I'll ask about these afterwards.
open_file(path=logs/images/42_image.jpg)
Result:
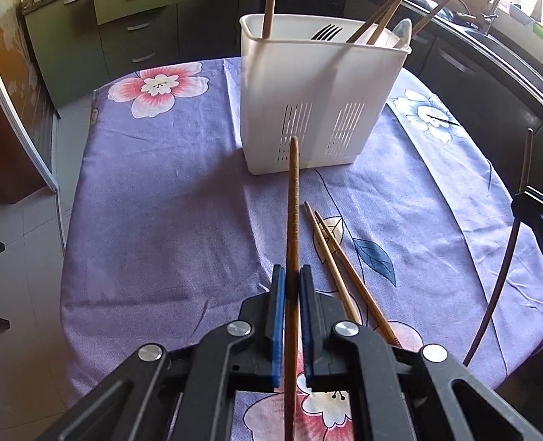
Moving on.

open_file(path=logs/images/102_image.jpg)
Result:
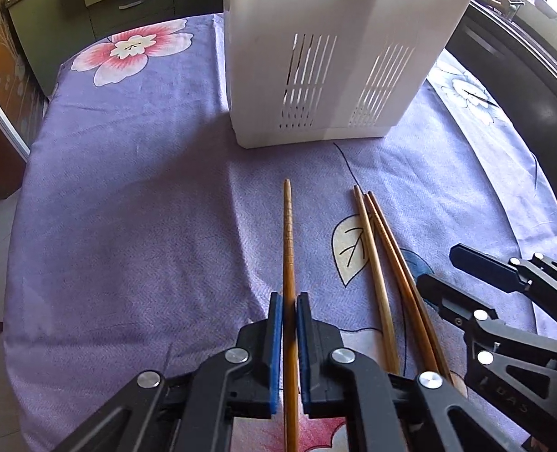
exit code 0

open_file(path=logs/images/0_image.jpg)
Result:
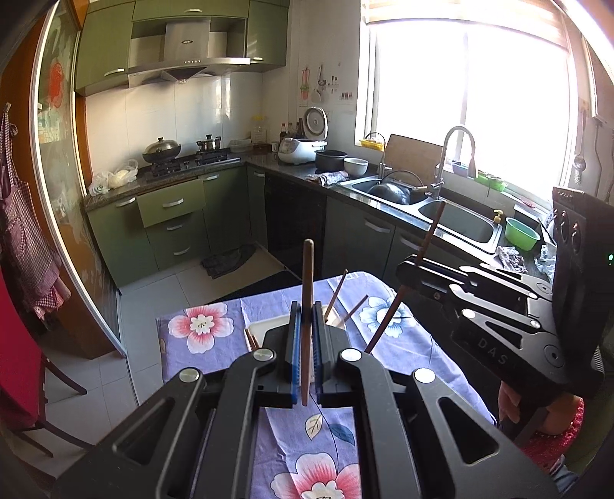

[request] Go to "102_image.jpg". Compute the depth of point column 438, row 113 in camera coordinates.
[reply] Around 0.253 meters
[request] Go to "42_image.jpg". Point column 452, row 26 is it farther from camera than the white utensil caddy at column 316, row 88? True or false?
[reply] True
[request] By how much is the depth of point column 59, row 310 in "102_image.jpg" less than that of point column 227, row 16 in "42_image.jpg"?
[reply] 1.265 meters
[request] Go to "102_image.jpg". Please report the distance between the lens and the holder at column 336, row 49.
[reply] Around 0.129 meters
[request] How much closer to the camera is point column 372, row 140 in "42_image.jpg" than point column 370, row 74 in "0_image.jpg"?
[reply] 0.929 meters
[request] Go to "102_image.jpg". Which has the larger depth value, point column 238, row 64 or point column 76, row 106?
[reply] Point column 76, row 106
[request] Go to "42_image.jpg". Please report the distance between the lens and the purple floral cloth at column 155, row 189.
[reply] Around 0.280 meters
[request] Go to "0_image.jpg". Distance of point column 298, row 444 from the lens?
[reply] Around 0.297 meters
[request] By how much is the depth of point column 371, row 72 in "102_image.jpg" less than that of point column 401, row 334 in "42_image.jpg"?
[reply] 0.074 meters
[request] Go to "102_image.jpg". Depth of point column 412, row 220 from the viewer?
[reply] Around 0.189 meters
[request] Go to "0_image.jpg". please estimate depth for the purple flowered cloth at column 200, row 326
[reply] Around 0.503 meters
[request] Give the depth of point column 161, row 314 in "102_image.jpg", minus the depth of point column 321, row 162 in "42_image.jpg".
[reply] -0.160 meters
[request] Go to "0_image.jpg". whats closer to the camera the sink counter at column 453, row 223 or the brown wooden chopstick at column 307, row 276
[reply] The brown wooden chopstick
